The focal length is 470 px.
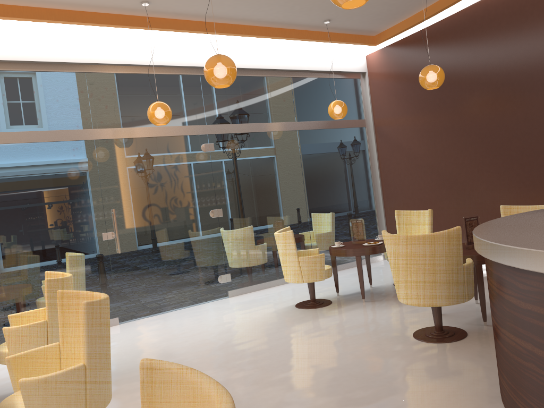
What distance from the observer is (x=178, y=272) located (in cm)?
678

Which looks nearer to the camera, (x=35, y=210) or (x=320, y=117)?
(x=35, y=210)

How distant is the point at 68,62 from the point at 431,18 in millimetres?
5355

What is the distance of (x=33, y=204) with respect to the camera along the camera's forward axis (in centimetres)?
588

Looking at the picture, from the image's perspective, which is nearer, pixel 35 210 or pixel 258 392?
pixel 258 392

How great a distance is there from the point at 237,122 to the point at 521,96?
13.1 feet

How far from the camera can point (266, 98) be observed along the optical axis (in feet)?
25.2

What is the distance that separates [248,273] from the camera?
736cm

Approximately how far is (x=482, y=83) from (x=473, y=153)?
3.31 ft

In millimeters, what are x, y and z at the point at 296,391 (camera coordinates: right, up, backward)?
(180, -1398, -3508)

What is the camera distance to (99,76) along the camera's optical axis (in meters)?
6.35

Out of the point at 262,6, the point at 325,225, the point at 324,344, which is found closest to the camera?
the point at 324,344

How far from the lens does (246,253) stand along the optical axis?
290 inches

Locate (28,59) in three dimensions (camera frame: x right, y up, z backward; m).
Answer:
(-3.02, 1.79, -5.84)

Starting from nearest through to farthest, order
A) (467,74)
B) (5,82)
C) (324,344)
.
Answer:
(324,344)
(5,82)
(467,74)

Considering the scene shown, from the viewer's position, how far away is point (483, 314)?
174 inches

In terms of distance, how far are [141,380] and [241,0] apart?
18.3 feet

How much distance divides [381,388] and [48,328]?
2738 millimetres

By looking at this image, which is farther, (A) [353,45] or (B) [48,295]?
(A) [353,45]

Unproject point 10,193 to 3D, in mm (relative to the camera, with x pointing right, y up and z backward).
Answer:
(-3195, 127, -5753)

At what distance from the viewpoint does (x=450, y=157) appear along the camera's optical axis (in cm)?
736

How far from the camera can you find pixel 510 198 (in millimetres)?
6522

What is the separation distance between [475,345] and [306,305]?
2413 millimetres
